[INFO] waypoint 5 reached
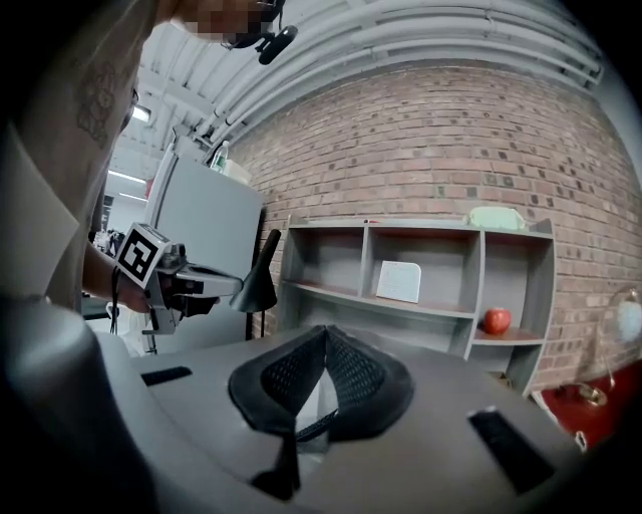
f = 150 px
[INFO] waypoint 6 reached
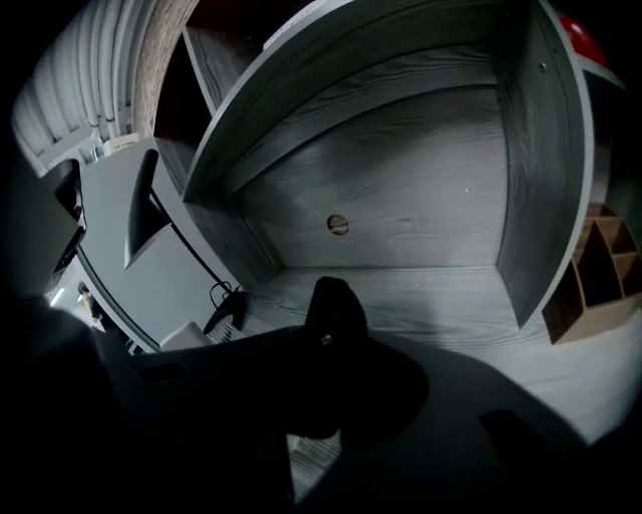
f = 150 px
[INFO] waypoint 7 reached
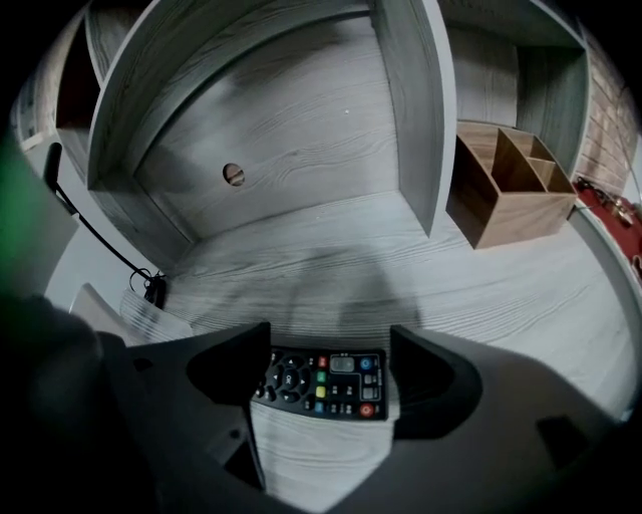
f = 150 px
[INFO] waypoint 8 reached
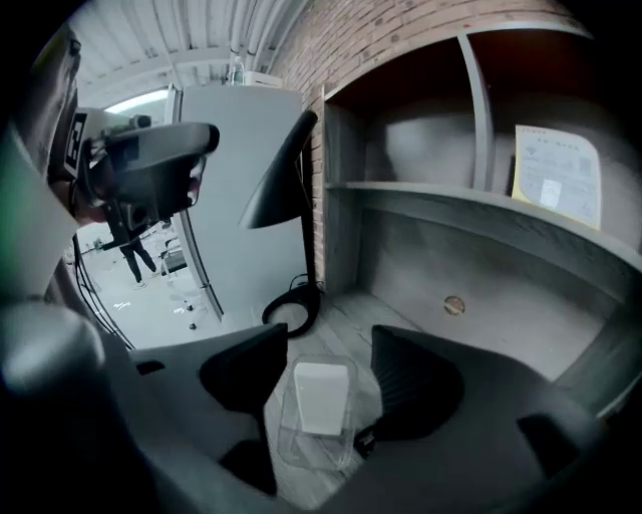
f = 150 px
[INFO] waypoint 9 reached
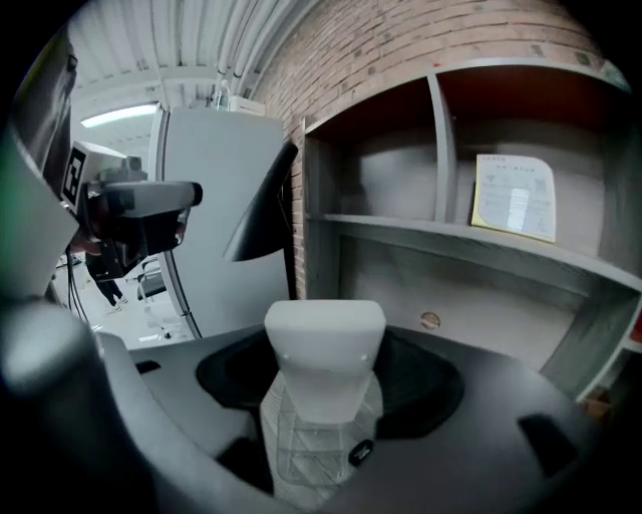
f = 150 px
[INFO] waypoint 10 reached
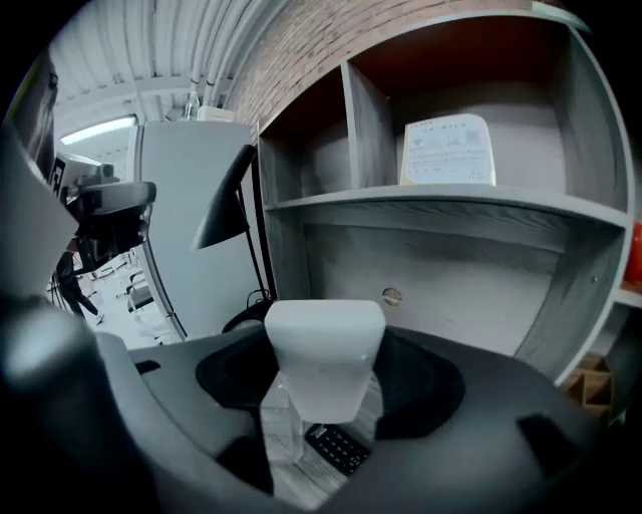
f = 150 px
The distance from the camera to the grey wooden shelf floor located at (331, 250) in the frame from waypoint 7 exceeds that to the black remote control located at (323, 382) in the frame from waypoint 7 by 11 cm.
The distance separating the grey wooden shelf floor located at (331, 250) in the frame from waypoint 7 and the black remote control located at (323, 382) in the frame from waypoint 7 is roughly 15 cm.
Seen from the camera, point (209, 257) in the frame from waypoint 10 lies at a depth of 58 cm.
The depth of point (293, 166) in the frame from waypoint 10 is 44 cm.
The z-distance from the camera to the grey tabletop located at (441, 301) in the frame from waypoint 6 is 19 cm.
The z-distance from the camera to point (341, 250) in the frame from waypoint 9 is 50 cm.
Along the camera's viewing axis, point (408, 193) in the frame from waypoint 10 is 14 cm out.
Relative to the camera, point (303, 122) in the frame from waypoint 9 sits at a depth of 32 cm.
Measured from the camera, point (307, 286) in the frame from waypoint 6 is 37 cm away.
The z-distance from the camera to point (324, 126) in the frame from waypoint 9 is 29 cm.
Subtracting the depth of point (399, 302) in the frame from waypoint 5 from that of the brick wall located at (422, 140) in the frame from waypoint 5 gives 10 cm.
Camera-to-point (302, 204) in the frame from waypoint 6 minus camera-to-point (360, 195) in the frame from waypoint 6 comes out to 7 cm.
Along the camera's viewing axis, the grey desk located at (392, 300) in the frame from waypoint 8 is 42 cm out.
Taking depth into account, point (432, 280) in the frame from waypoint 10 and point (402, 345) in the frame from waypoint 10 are 26 cm apart.
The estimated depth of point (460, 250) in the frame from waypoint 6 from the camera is 21 cm.
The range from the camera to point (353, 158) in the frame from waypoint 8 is 37 cm.
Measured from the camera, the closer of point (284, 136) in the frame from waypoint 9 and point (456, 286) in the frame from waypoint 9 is point (456, 286) in the frame from waypoint 9.
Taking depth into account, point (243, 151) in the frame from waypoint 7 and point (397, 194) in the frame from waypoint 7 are 28 cm apart.
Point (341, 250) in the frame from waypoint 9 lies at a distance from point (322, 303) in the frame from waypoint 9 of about 42 cm.
